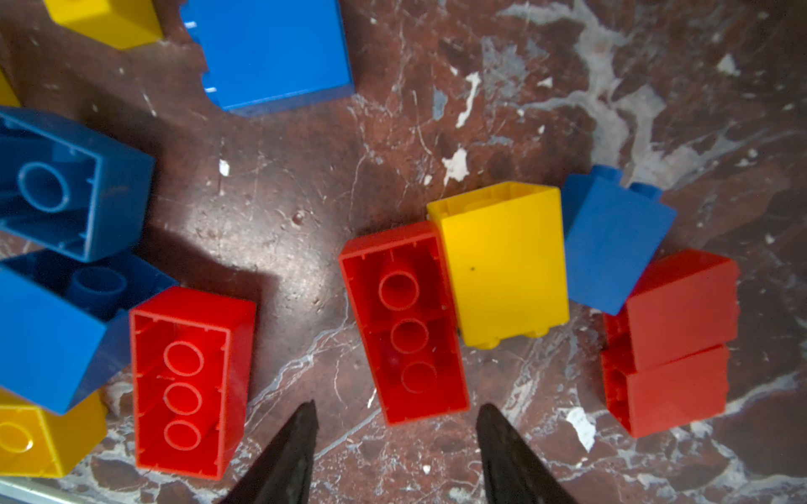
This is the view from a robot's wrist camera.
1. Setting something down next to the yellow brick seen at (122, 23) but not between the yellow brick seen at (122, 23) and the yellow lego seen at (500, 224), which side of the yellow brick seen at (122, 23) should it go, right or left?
Left
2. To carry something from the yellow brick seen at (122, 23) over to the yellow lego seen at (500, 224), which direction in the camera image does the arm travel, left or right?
Right
